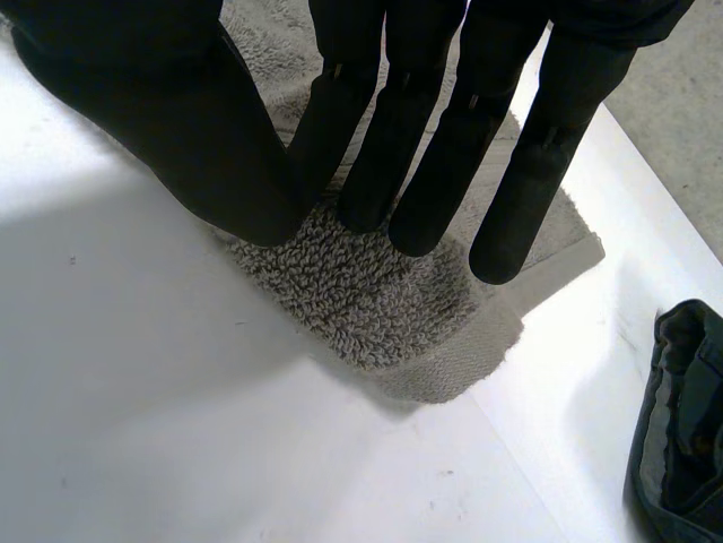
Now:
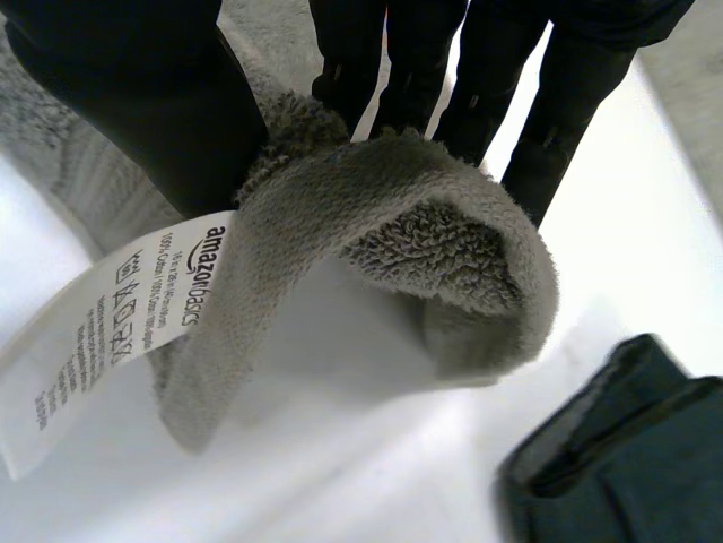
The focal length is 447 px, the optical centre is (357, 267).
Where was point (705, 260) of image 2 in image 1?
[672, 223]
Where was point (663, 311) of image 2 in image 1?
[670, 277]
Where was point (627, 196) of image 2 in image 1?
[603, 166]
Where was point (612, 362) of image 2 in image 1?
[662, 340]
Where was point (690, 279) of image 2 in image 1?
[672, 242]
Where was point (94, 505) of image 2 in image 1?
out of view
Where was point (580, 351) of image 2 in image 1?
[632, 335]
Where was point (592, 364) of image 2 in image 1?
[648, 347]
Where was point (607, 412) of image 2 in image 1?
[695, 398]
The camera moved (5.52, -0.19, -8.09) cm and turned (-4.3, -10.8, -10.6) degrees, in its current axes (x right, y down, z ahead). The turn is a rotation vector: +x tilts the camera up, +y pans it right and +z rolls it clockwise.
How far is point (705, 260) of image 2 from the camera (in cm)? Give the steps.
Match in image 1: (672, 223)
Lens distortion: small
With the camera's turn undone = (672, 223) rotated by (4.3, 10.8, 10.6) degrees = (829, 257)
Shift in x = 829 − 705 = 124 px
Pixels from centre = 829 − 357 = 472 px
Depth = (focal length × move right − pixels from centre × move ahead) ÷ shift = (447 × 5.52 − 472 × (-8.09)) ÷ 124 = (2467.44 − (-3818.48)) ÷ 124 = 6285.92 ÷ 124 = 50.7 cm
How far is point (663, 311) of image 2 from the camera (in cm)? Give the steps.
Match in image 1: (670, 277)
Lens distortion: small
With the camera's turn undone = (670, 277) rotated by (4.3, 10.8, 10.6) degrees = (809, 318)
Shift in x = 809 − 663 = 146 px
Pixels from centre = 809 − 357 = 452 px
Depth = (focal length × move right − pixels from centre × move ahead) ÷ shift = (447 × 5.52 − 452 × (-8.09)) ÷ 146 = (2467.44 − (-3656.68)) ÷ 146 = 6124.12 ÷ 146 = 41.9 cm
